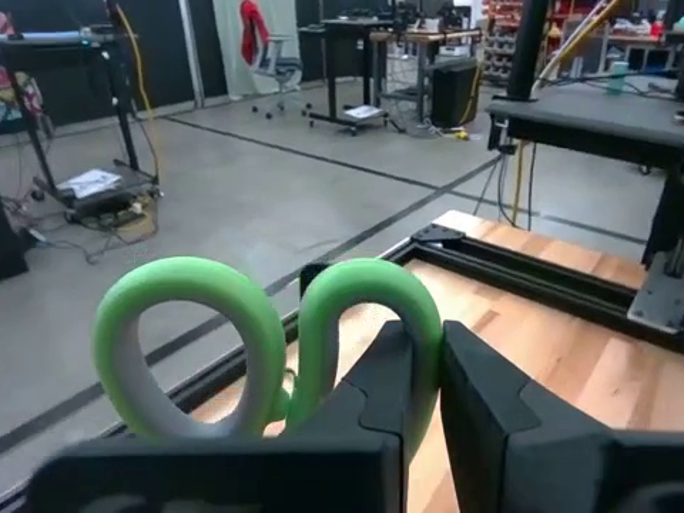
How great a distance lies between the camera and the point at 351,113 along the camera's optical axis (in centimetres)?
438.4

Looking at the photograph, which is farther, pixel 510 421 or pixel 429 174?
pixel 429 174

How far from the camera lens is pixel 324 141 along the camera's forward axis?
415.1 centimetres

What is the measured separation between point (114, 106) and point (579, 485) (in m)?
3.212

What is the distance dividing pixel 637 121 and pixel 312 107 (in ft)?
14.499

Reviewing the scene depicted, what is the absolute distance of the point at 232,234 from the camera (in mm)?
2599

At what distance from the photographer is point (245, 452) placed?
3.6cm

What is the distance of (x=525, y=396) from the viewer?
66mm

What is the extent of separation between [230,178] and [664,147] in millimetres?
3018

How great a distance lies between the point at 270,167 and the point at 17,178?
1.640m

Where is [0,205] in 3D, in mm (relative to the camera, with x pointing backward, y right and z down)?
(-2229, -1558, -231)

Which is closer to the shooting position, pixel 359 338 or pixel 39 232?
pixel 359 338

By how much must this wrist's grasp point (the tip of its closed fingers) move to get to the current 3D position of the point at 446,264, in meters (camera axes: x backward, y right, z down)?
(-0.522, 0.127, -0.009)

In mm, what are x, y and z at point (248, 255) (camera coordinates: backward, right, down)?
(-2381, -466, -3)

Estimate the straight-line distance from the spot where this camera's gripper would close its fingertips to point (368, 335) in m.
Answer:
0.423

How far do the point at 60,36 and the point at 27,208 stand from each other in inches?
41.25

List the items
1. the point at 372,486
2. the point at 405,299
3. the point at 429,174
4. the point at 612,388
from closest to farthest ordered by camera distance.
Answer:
the point at 372,486 → the point at 405,299 → the point at 612,388 → the point at 429,174

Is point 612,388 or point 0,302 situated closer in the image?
point 612,388

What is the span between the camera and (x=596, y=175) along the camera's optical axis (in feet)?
10.168

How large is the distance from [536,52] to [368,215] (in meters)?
1.959

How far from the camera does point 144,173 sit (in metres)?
3.093

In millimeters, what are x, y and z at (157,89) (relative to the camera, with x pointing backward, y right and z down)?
(-4623, -1779, -1624)

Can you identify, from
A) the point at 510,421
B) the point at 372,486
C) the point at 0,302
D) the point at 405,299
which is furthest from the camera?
the point at 0,302

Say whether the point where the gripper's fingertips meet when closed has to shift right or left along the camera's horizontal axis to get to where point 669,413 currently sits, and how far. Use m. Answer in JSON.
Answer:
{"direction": "right", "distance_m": 0.283}

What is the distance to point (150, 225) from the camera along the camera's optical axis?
2.733 meters

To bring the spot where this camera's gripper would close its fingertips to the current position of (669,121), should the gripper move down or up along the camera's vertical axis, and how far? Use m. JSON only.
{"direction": "up", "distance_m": 0.241}

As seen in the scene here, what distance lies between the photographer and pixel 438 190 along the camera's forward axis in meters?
3.070
